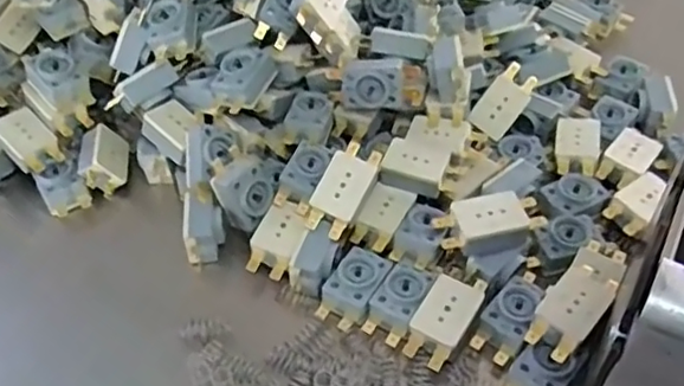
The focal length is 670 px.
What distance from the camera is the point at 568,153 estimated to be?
0.43 m

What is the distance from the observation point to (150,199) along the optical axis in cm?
45.5

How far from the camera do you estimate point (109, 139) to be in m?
0.45

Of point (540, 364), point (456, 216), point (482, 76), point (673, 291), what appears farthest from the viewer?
point (482, 76)

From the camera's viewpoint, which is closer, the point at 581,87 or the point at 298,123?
the point at 298,123

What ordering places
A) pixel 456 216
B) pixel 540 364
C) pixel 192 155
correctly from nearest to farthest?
pixel 540 364
pixel 456 216
pixel 192 155

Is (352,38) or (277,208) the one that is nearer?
(277,208)

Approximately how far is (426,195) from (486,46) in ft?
0.46

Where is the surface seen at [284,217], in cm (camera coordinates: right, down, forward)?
(-3.4, 1.4, 39.9)

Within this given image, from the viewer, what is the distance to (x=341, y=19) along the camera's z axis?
1.414ft

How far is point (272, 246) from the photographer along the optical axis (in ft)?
1.29

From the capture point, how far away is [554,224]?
1.299 ft

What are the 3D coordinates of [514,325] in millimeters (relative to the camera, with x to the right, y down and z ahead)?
(90, 69, 352)

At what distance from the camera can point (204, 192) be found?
0.41m

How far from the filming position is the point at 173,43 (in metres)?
0.43

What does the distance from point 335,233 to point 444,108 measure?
0.11 meters

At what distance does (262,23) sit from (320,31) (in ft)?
0.16

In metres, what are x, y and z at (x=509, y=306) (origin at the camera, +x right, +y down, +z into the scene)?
(0.089, 0.060, 0.359)

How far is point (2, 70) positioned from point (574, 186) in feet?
1.23

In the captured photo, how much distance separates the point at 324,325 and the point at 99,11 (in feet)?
0.86

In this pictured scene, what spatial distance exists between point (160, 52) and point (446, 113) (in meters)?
0.19

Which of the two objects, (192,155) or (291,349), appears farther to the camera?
(192,155)

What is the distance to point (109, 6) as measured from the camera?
448 millimetres
